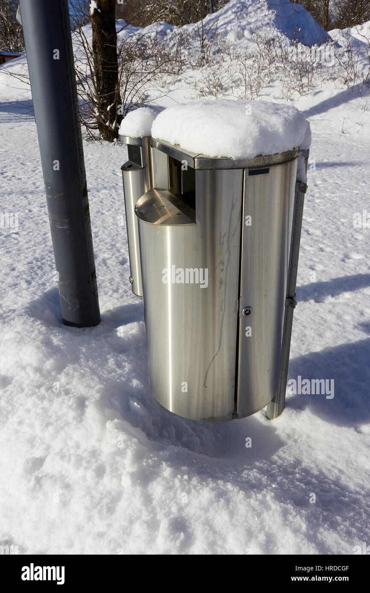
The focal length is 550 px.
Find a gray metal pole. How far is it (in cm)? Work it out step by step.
Location: (290, 297)
Edges: (273, 418), (306, 152)
Size in pixels = √((306 − 273)² + (418 − 152)²) = 268 px
Real size ≈ 87.6 cm
Depth = focal length × real size / size in pixels = 550 × 87.6 / 268 = 179.8 cm
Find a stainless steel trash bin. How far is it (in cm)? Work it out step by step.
Location: (215, 278)
Edges: (211, 419), (218, 160)
Size in pixels = √((218 − 211)² + (419 − 160)²) = 259 px
Real size ≈ 72.6 cm
Depth = focal length × real size / size in pixels = 550 × 72.6 / 259 = 154.2 cm
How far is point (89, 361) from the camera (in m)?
2.006
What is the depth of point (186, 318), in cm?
155.2
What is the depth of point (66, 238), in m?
2.108
